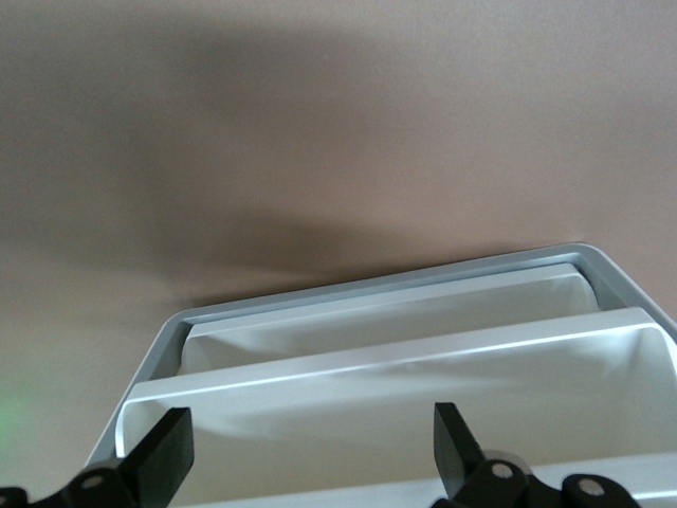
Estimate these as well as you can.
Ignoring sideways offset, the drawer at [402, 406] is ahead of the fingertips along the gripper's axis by 36mm.
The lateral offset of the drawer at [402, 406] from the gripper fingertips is 40mm to the right.
